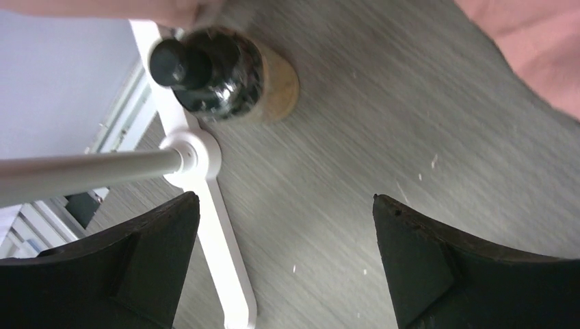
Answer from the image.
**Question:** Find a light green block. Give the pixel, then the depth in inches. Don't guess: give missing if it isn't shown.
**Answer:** missing

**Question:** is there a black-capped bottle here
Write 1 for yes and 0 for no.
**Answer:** 1

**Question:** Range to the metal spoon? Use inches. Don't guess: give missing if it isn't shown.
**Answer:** missing

